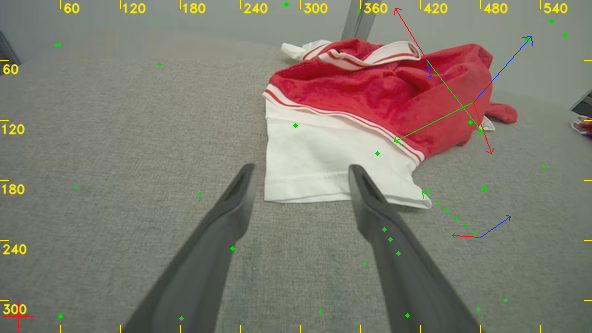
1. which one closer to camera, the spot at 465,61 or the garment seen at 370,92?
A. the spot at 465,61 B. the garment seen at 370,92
B
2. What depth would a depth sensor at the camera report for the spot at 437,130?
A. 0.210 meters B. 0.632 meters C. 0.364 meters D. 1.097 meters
A
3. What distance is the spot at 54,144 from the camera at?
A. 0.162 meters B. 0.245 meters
A
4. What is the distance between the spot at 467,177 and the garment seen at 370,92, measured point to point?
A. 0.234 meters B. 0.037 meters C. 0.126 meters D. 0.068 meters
C
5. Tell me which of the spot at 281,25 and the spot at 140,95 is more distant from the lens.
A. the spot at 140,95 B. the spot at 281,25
B
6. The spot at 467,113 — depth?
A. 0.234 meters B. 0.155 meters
A
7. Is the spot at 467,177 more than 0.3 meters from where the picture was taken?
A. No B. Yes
A
